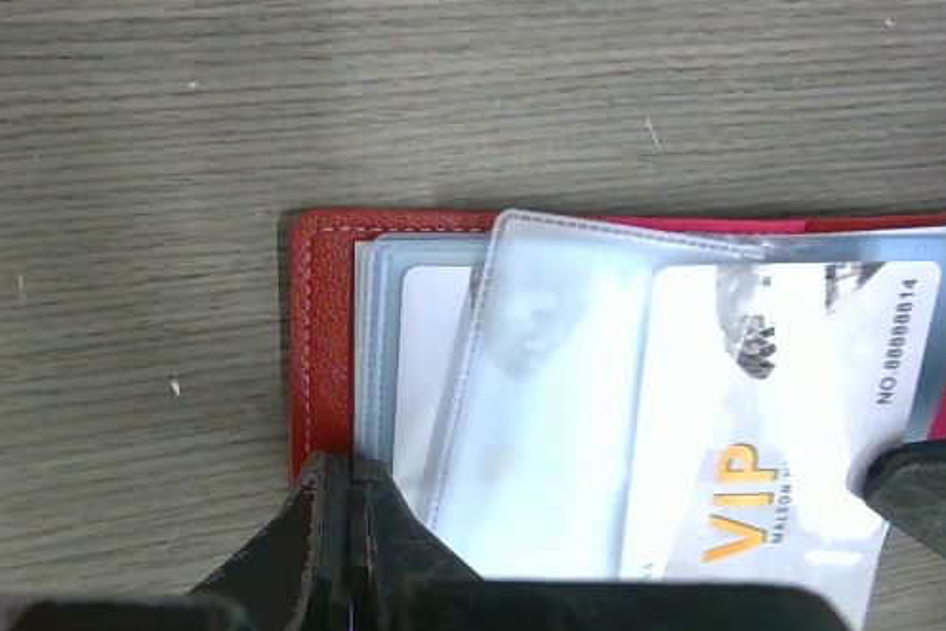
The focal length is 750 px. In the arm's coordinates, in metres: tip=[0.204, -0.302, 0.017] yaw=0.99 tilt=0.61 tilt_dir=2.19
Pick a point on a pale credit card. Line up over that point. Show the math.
Pale credit card: at (779, 368)
Spot straight below the gripper: (340, 466)
Offset right in the image: about 0.087 m
Offset up in the image: about 0.021 m
Image right, in the arm's axes = (cos(yaw), sin(yaw)) = (cos(0.99), sin(0.99)) = (0.549, 0.836)
Image up, in the arm's axes = (-sin(yaw), cos(yaw)) = (-0.836, 0.549)
Move = offset right * image right + offset up * image up = 0.087 * (0.549, 0.836) + 0.021 * (-0.836, 0.549) = (0.030, 0.084) m
Goal = tip + move = (0.204, -0.302) + (0.030, 0.084) = (0.234, -0.218) m
Length of the move = sqrt(0.030^2 + 0.084^2) = 0.089 m
Already lined up (within 0.02 m)? 0.089 >= 0.02, so no
